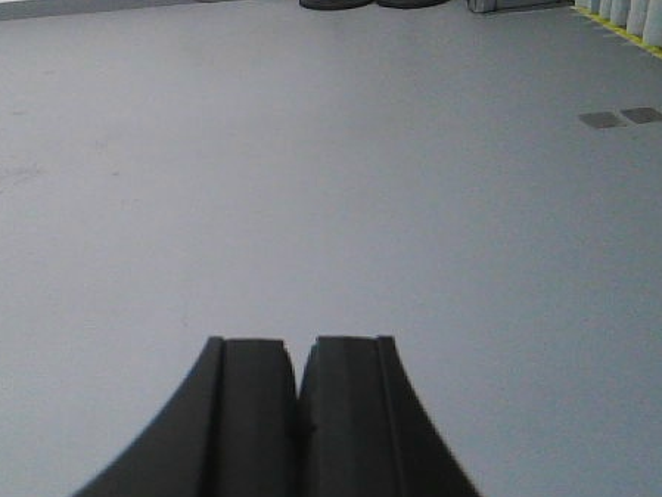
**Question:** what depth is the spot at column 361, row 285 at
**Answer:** Estimated at 63.6 inches.

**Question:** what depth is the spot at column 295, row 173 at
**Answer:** Estimated at 81.9 inches.

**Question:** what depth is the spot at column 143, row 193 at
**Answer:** Estimated at 79.6 inches.

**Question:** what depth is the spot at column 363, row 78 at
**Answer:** Estimated at 106.3 inches.

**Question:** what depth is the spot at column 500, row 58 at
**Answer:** Estimated at 109.5 inches.

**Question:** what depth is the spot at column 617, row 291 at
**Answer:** Estimated at 61.2 inches.

